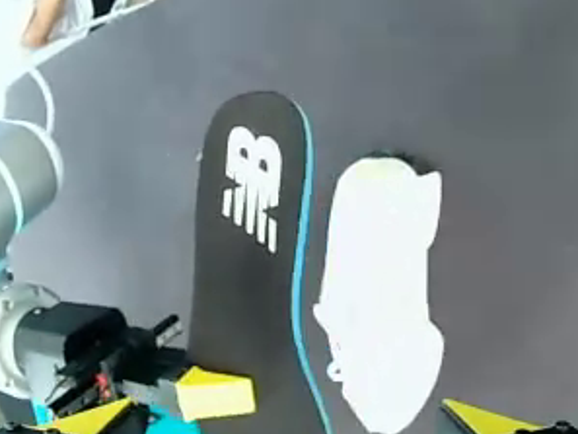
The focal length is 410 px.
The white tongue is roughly 9.3 cm across.
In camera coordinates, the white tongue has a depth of 35.2 cm.
